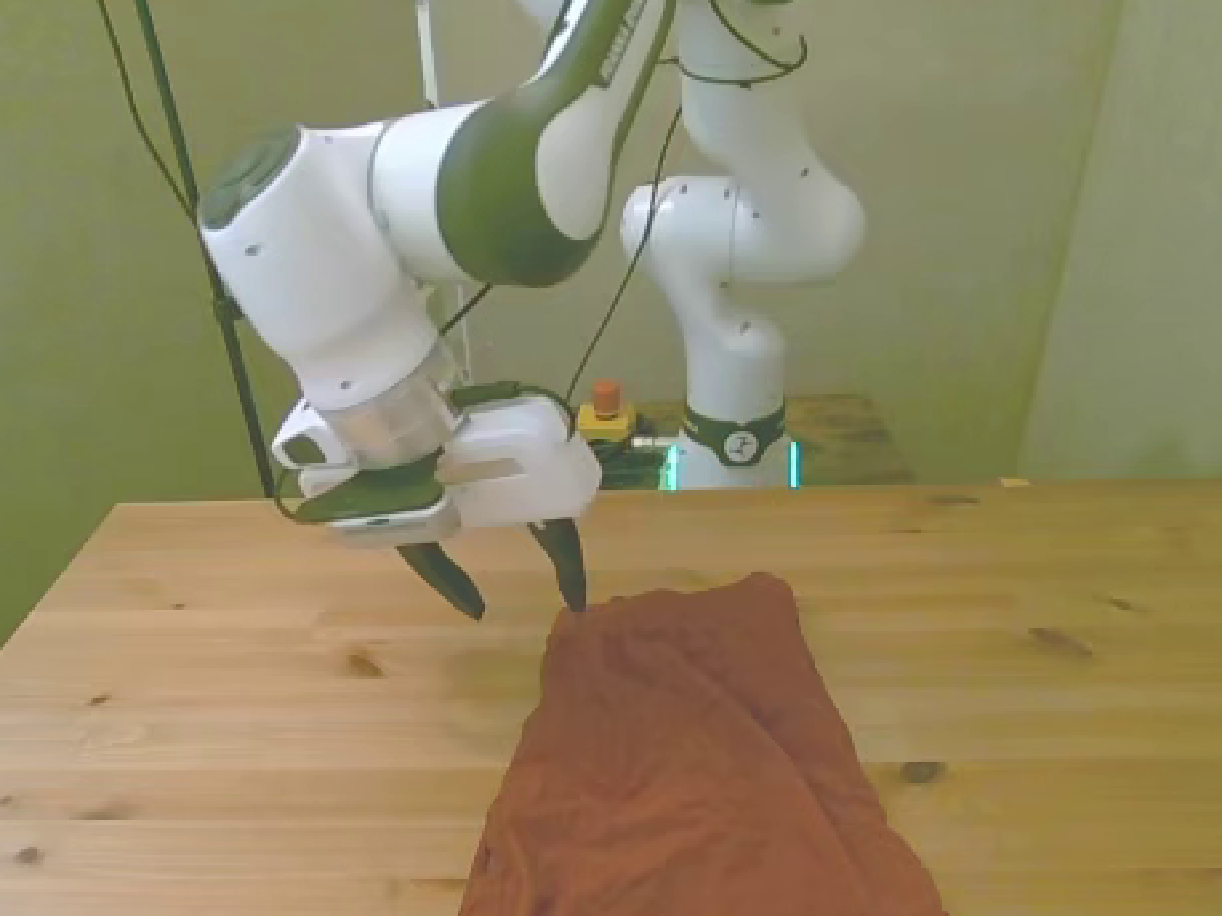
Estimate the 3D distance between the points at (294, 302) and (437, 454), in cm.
13.0
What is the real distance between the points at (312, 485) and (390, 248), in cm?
17.3
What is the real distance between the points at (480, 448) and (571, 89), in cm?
20.3
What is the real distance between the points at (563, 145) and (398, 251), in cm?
11.4
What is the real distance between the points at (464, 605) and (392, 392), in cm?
21.7
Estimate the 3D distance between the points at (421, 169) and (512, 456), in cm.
16.6
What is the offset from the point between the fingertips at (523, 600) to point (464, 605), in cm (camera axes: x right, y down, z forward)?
-4.3, 0.4, 0.7
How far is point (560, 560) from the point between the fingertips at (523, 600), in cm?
7.4
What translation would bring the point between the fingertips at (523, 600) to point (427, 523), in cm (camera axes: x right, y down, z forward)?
-6.0, -5.3, -6.6
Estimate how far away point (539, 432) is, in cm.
61.2
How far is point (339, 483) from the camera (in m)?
0.694
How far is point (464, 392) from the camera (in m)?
0.619
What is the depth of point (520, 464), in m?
0.631
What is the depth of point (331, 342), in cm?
56.8
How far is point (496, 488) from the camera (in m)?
0.652
